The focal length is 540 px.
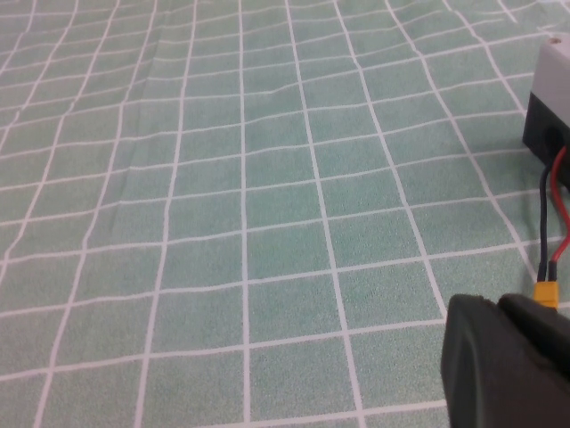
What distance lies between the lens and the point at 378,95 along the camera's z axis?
0.408m

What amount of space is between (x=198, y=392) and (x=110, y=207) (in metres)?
0.158

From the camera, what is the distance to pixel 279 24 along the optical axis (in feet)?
1.724

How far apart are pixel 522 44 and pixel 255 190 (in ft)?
0.806

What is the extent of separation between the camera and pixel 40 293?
309 millimetres

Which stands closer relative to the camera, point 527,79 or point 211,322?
point 211,322

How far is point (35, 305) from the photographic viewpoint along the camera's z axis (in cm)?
30.3

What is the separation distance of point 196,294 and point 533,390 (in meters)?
0.231

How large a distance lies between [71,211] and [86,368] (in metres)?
0.130

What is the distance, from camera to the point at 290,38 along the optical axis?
0.499 metres

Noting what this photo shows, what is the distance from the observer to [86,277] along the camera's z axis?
1.028 feet

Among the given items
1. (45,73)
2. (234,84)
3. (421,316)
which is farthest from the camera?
(45,73)

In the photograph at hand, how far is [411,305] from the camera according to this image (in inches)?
10.50

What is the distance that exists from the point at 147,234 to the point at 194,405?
12.3 centimetres

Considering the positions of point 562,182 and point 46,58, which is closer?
point 562,182

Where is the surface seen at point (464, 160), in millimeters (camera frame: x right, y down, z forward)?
(116, -38, 339)

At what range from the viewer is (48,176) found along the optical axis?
39.4cm

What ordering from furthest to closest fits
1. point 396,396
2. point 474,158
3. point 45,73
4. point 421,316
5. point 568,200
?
point 45,73 > point 474,158 > point 568,200 > point 421,316 > point 396,396

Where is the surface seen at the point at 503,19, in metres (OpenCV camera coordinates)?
(0.191, -0.172, 0.464)

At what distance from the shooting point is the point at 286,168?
0.361 metres

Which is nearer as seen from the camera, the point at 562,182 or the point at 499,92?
the point at 562,182

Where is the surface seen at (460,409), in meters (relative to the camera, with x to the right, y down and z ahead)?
(0.034, 0.036, 0.103)

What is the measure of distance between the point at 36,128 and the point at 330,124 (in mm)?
244
